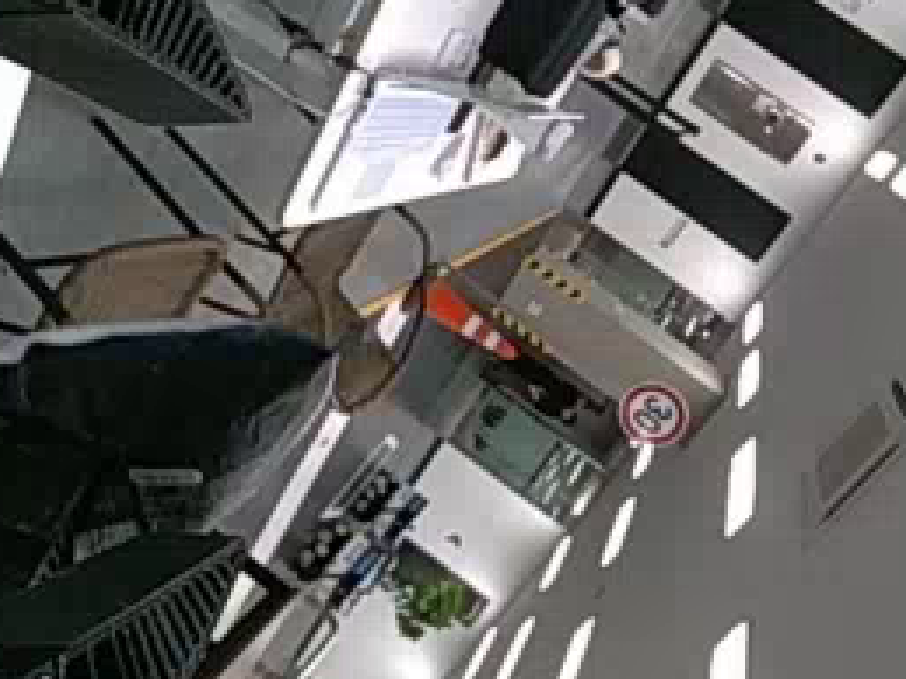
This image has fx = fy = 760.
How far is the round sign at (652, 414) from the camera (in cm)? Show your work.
Physical size ≈ 45.7 cm
Endpoints: (620, 414), (687, 414)
Apparent size = 687 − 620 = 67 px
Depth = focal length × physical size ÷ apparent size = 760 × 45.7 ÷ 67 = 518.4 cm
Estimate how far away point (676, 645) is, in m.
4.65
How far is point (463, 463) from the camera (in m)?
10.79
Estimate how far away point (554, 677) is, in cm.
675.1
